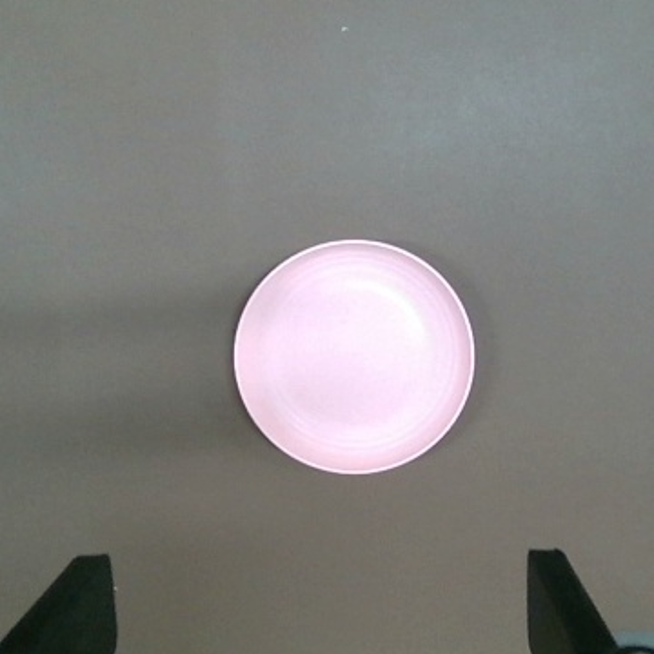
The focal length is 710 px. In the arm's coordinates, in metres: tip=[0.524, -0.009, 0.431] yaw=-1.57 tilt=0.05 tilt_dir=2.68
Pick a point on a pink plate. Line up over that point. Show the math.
Pink plate: pixel (353, 342)
Where the gripper would land: (360, 301)
Error right in the image ≈ -0.006 m
Error up in the image ≈ -0.034 m
Image right, in the arm's axes = (cos(yaw), sin(yaw)) = (cos(-1.57), sin(-1.57)) = (0.001, -1.000)
Image up, in the arm's axes = (-sin(yaw), cos(yaw)) = (1.000, 0.001)
Move = error right · image right + error up · image up = -0.006 · (0.001, -1.000) + (-0.034) · (1.000, 0.001) = (-0.034, 0.006) m
Goal = tip + move = (0.524, -0.009) + (-0.034, 0.006) = (0.490, -0.003) m
Distance to move = √((-0.034)² + 0.006²) = 0.035 m
Lined up before moving (within 0.02 m)? 0.035 ≥ 0.02, so no
